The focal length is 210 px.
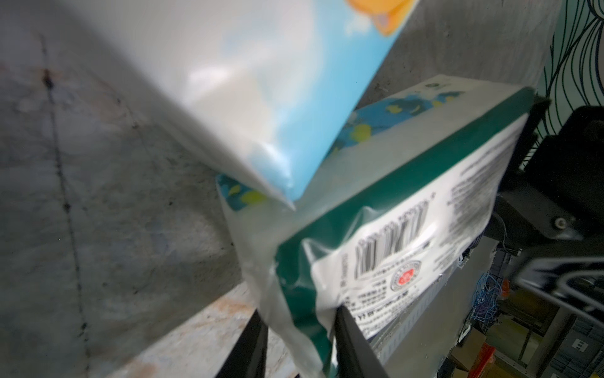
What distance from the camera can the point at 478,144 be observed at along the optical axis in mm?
88

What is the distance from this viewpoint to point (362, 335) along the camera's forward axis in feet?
0.24

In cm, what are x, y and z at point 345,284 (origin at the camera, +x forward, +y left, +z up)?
(7.6, -1.7, -3.1)

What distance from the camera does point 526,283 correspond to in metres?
0.09

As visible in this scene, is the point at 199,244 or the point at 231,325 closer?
the point at 199,244

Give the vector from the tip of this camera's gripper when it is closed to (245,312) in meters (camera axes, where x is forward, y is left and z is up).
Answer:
(0.022, 0.029, -0.011)

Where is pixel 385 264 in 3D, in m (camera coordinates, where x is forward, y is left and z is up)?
(0.084, -0.035, -0.026)

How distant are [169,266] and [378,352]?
25.5 cm

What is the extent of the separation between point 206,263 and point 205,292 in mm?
15

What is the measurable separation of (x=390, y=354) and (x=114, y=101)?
0.35 m

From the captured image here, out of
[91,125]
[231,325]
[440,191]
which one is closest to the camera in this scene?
[91,125]

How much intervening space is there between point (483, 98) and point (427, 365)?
54.9cm

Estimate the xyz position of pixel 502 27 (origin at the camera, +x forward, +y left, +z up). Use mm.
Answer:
(227, -220, 167)

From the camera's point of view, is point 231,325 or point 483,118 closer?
point 483,118

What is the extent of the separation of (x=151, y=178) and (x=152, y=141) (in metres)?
0.01

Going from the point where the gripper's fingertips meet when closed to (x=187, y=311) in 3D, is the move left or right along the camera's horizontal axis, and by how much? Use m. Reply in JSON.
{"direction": "left", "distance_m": 0.051}

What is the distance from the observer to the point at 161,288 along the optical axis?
8.7 cm

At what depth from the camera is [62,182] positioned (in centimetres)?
6.3

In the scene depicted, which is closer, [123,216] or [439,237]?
[123,216]

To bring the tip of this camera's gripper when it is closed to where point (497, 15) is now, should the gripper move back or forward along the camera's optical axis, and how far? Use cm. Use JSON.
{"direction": "forward", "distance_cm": 11.8}

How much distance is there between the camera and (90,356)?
0.08 m

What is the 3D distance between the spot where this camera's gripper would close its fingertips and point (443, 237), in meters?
0.08

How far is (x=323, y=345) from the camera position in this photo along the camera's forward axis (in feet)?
0.25

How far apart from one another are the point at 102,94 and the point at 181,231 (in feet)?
0.16

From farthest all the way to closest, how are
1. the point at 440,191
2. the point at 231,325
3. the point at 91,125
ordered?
the point at 231,325 > the point at 440,191 > the point at 91,125

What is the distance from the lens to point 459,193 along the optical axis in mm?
95

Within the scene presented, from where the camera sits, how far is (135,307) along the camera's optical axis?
0.275ft
